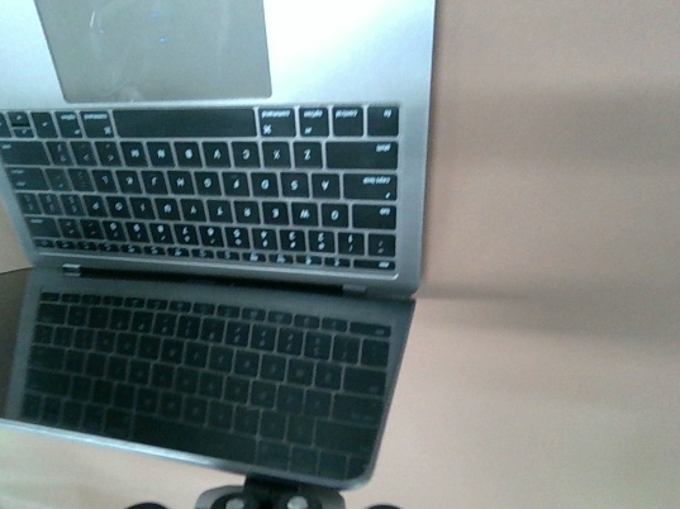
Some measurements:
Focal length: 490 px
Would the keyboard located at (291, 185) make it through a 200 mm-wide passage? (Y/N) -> Y
